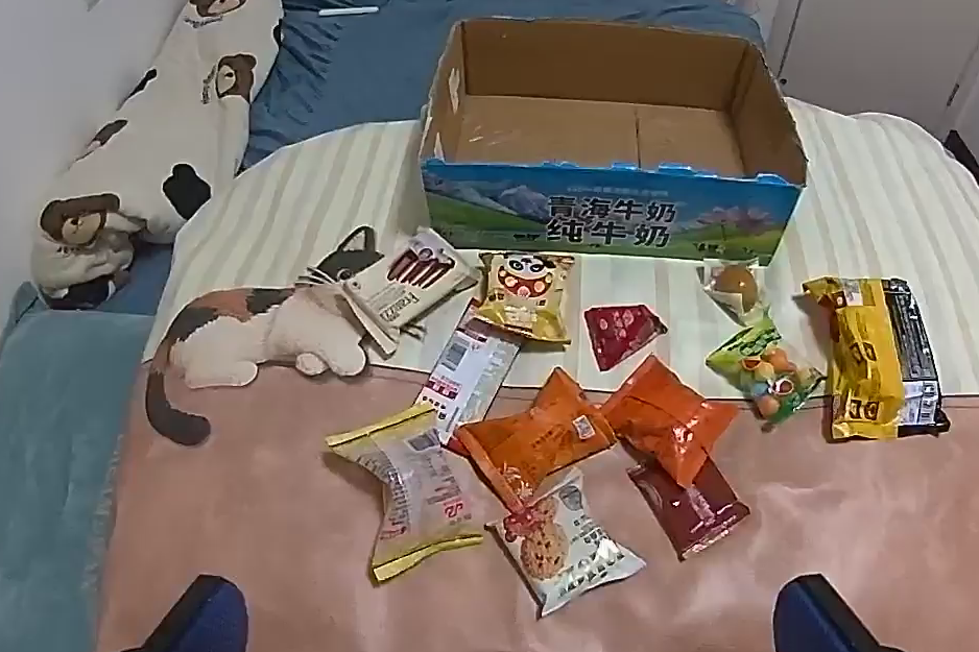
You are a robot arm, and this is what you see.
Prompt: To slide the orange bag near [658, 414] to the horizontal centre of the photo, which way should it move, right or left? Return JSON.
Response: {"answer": "left"}

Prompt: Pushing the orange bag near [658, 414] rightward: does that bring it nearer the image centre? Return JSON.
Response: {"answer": "no"}

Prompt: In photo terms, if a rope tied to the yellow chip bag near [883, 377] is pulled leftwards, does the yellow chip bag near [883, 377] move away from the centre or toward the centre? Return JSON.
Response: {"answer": "toward the centre"}

